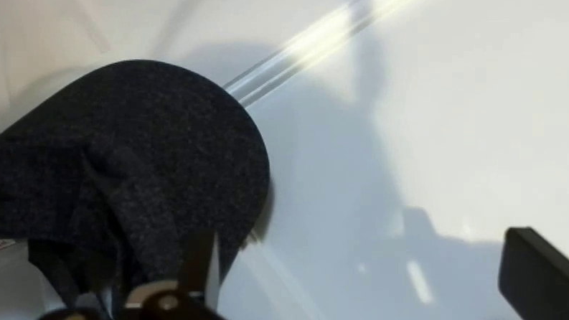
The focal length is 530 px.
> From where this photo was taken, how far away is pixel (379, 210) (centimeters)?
25.9
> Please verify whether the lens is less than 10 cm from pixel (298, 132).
No
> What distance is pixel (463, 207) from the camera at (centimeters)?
24.6
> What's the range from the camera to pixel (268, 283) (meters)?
0.250
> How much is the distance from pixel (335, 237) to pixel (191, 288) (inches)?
5.6
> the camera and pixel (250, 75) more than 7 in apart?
Yes
